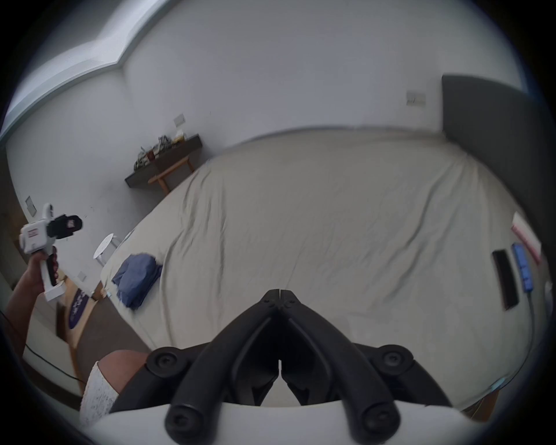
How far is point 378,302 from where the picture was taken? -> Maybe 22 cm.
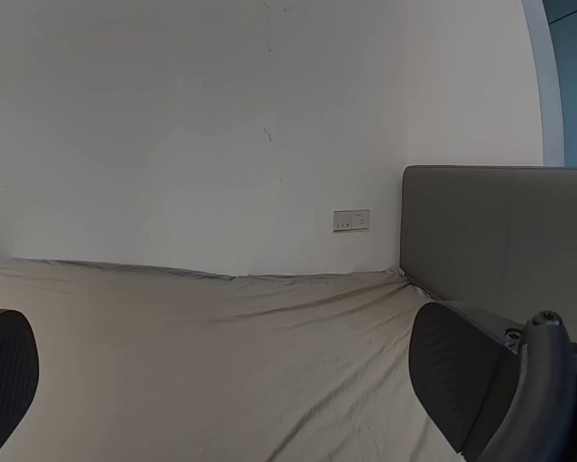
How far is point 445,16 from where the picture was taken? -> Maybe 104 cm.
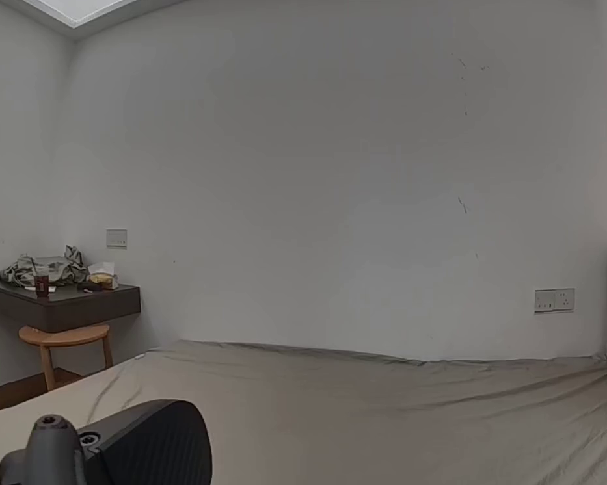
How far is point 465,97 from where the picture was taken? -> Maybe 134 cm.
